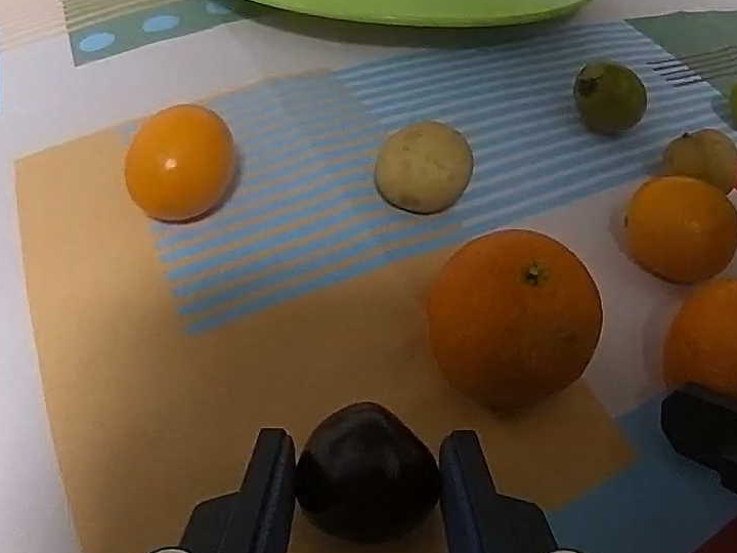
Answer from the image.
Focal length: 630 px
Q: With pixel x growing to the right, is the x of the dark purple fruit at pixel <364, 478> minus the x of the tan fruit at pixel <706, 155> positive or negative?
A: negative
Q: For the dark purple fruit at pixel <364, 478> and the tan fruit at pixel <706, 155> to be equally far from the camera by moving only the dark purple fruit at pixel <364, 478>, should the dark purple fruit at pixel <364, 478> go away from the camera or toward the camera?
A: away from the camera
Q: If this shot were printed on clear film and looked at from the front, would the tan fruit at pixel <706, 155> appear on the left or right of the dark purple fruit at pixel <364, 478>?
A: right
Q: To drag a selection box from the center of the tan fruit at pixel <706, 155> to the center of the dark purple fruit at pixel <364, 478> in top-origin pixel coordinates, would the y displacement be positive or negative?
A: positive
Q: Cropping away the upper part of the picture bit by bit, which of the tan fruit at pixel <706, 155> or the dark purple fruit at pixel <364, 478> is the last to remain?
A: the dark purple fruit
